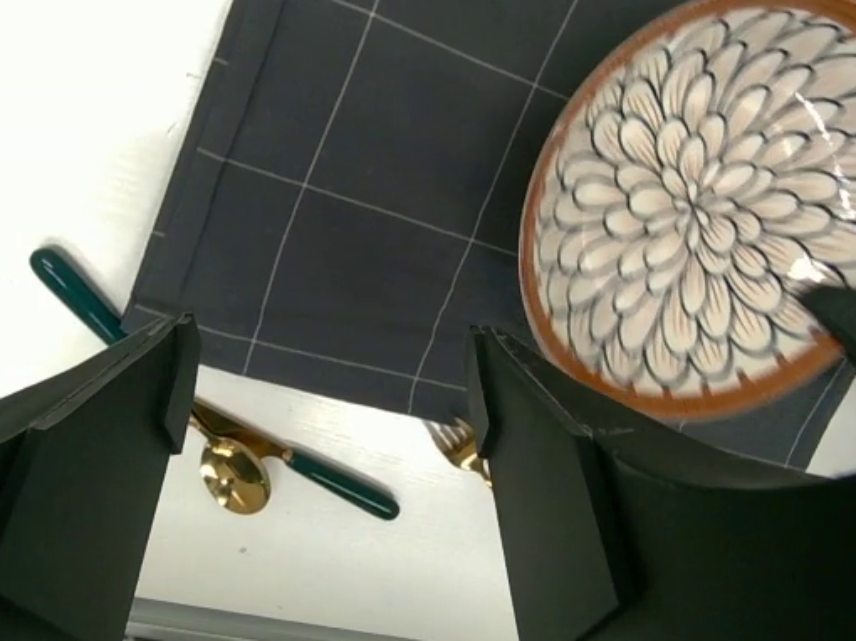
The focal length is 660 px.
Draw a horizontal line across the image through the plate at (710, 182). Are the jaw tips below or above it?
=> In the image, the jaw tips are below the plate at (710, 182).
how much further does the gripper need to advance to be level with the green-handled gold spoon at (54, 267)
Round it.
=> 12 cm from the fingertips.
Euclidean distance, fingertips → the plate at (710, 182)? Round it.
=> About 25 cm.
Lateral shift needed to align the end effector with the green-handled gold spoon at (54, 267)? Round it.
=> Roughly 14 cm left.
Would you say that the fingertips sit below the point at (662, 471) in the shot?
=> No.
